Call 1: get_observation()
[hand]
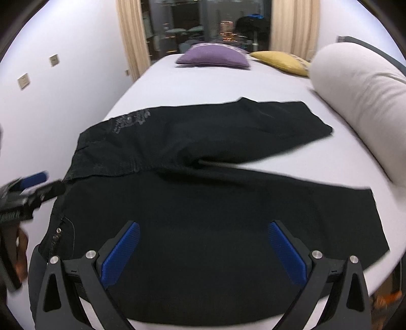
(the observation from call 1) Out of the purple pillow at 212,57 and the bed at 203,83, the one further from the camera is the purple pillow.
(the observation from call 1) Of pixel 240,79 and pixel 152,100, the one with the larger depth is pixel 240,79.
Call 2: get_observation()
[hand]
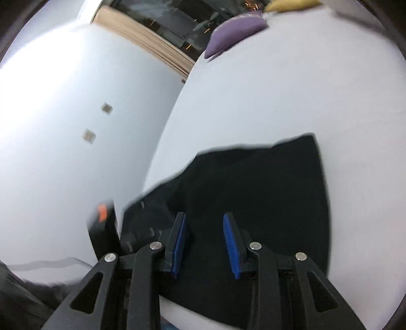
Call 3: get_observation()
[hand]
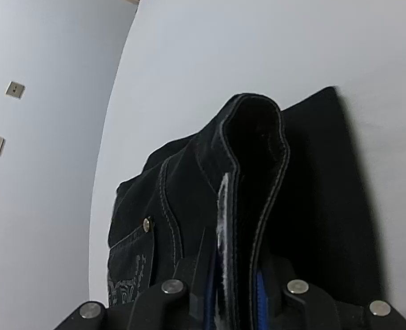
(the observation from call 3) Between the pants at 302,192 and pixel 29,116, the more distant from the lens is pixel 29,116.
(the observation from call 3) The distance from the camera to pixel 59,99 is 145.8 centimeters.
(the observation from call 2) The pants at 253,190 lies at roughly 21.8 centimeters from the camera.
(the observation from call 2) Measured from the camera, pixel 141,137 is 147.9 centimeters away.
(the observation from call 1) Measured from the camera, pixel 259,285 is 13.7 centimeters away.
